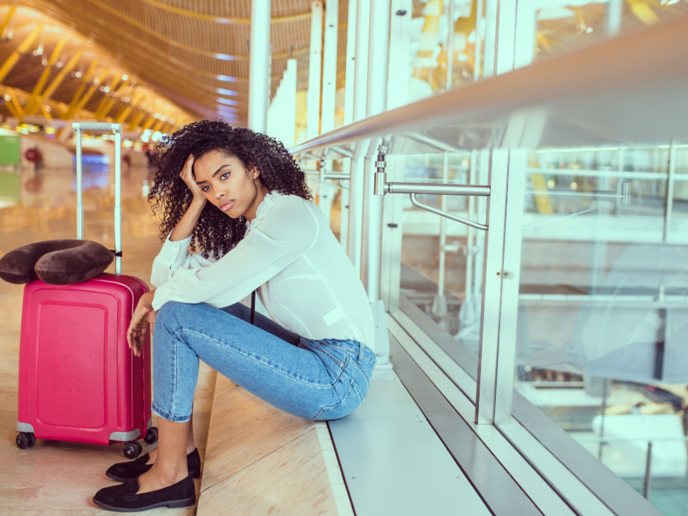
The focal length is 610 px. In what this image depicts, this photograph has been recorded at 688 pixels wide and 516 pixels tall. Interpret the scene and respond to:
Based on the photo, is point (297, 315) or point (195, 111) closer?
point (297, 315)

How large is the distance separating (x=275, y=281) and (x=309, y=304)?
12cm

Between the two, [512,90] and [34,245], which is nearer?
[512,90]

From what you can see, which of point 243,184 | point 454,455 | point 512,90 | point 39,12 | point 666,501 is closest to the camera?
point 512,90

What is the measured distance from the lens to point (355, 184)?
2719mm

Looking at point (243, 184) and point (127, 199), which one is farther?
point (127, 199)

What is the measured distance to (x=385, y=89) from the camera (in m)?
2.06

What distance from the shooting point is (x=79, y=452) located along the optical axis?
2098 mm

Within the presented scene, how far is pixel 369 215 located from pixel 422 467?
3.77 ft

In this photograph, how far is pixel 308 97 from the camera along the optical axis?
24.1ft

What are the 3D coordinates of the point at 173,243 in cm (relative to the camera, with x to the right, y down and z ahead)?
(-57, -5, 206)

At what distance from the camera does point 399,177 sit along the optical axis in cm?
373

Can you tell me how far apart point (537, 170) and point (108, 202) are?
27.0 ft

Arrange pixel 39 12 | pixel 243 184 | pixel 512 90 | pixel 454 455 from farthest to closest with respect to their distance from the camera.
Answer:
pixel 39 12 → pixel 243 184 → pixel 454 455 → pixel 512 90

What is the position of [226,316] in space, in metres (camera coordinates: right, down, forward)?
(-0.32, 0.16, 1.70)

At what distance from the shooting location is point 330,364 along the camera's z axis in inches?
68.5

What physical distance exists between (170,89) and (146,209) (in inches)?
1309

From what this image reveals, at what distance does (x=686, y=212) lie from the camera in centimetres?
984

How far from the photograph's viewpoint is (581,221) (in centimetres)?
1024

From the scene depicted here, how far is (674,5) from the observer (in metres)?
0.72

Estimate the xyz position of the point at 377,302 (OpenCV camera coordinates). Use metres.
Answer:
(0.13, 0.17, 2.34)

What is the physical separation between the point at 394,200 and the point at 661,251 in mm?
5534

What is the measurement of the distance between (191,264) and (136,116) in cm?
7800
